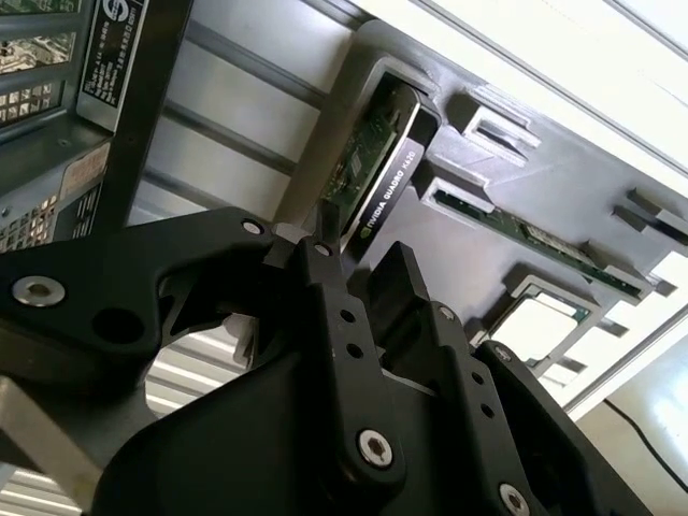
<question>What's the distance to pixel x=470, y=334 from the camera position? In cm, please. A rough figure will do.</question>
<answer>27cm or so.</answer>
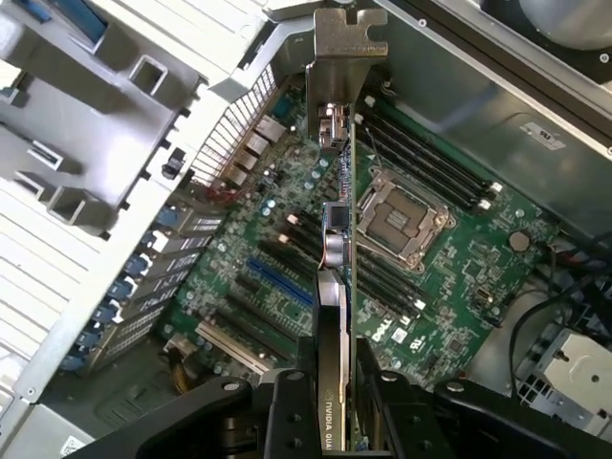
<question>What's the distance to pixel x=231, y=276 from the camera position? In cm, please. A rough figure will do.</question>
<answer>38cm or so.</answer>
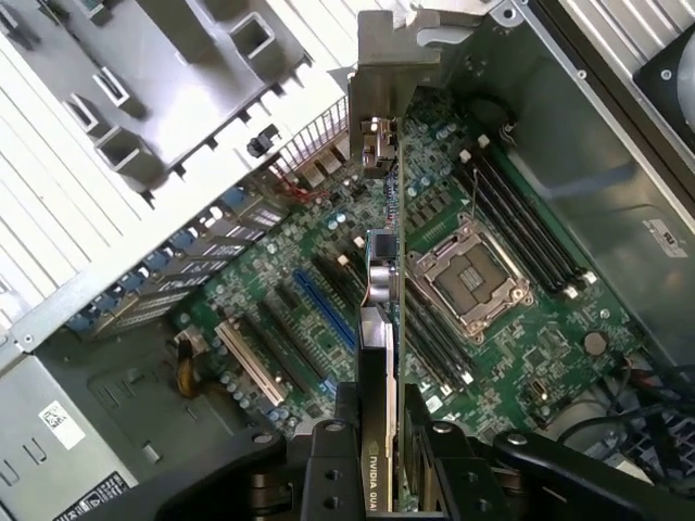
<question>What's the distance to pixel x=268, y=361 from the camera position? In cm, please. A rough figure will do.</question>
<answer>38cm or so.</answer>
